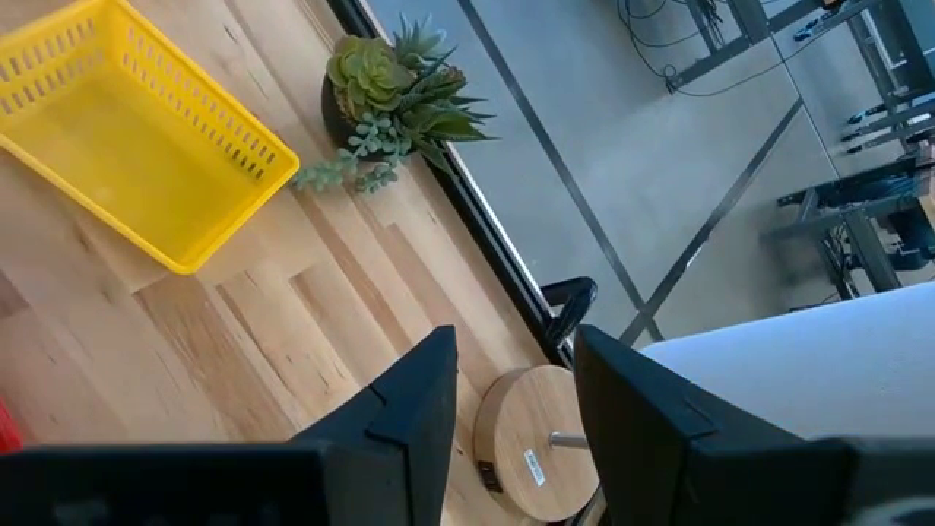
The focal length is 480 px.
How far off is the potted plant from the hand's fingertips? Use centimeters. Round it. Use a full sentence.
The straight-line distance between the gripper tips and the potted plant is 32 centimeters.

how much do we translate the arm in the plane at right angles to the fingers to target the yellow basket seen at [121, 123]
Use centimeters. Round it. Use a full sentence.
For a straight-on approach to the yellow basket, shift the end effector 26 centimeters left and 3 centimeters up.

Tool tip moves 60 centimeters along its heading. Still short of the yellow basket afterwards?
No

